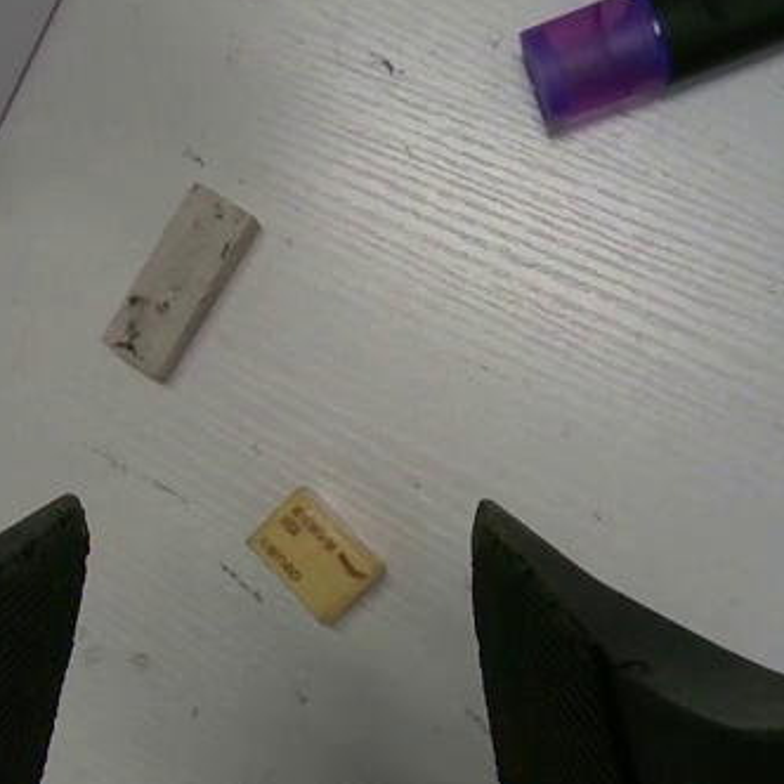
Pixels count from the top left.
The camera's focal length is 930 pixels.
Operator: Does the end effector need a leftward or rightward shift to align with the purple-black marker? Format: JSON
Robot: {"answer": "right"}
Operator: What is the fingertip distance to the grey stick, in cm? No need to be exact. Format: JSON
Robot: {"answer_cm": 13}
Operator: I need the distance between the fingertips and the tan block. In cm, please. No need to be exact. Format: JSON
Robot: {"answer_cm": 11}
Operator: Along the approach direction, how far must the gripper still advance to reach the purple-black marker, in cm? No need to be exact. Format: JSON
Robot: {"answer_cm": 14}
